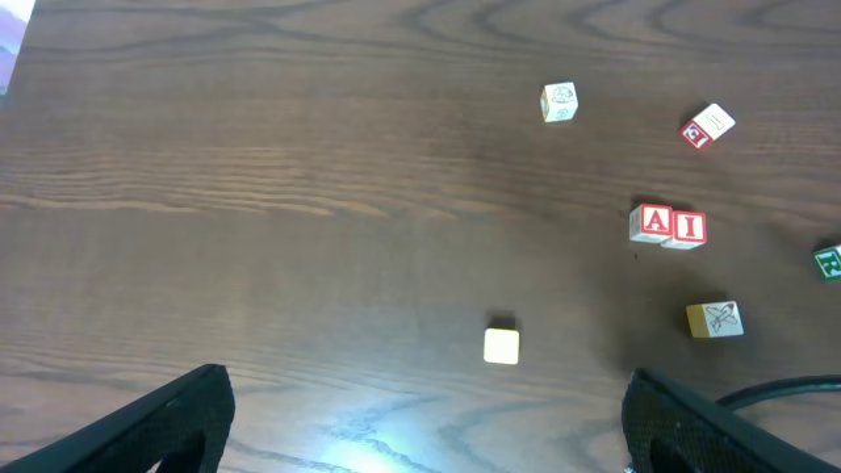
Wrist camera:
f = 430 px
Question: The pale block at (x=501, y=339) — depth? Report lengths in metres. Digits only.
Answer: 0.393

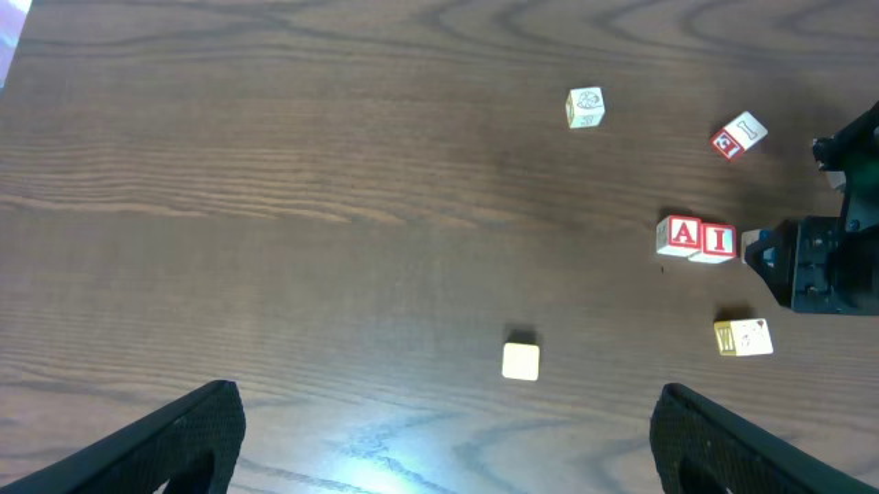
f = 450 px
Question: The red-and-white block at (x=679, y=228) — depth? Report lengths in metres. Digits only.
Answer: 0.407

